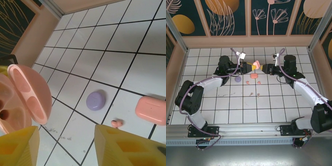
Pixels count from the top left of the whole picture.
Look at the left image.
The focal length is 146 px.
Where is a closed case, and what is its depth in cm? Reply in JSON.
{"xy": [154, 111], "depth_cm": 25.7}
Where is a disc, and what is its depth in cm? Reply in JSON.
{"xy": [95, 100], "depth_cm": 35.6}
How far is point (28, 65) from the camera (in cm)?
79.8
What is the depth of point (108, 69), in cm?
40.1
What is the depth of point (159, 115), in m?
0.248
